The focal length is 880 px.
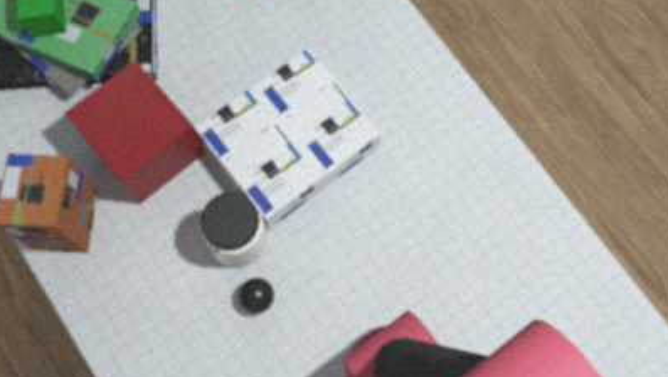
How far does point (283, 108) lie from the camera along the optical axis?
1.02 metres

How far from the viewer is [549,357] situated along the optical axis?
1.585 feet

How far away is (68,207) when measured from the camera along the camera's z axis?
942 mm

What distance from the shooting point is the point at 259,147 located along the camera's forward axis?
3.300ft

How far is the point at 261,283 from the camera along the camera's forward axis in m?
0.98

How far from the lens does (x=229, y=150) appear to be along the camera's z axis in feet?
3.30

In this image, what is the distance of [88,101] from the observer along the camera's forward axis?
38.28 inches

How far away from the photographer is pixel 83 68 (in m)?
1.02
